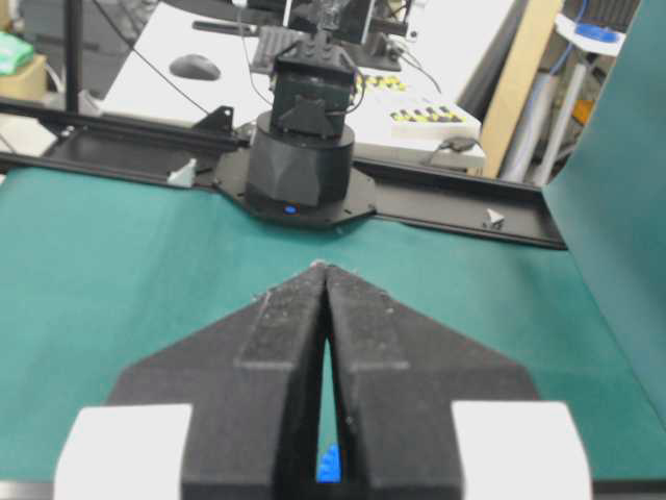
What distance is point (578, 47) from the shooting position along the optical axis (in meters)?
2.30

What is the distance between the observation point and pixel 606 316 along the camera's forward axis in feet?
2.26

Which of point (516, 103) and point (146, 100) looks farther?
point (516, 103)

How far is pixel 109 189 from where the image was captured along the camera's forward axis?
2.529 feet

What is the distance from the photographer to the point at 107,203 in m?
0.74

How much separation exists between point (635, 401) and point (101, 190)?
59.5cm

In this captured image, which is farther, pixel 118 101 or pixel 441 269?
pixel 118 101

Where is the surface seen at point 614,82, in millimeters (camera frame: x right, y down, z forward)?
(300, -186, 710)

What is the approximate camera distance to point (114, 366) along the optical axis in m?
0.53

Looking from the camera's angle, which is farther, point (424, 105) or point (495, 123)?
point (495, 123)

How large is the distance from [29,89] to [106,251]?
190.2 cm

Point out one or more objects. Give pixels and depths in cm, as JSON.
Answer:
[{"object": "blue small gear", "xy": [330, 463], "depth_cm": 45.0}]

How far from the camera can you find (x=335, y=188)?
781 millimetres

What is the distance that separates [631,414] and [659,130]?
0.26 m

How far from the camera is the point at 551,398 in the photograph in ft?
1.96

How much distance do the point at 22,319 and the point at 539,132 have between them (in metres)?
2.27

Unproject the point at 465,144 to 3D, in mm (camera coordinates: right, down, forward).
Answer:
(224, -189, 1105)

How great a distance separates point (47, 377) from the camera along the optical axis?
0.51 meters
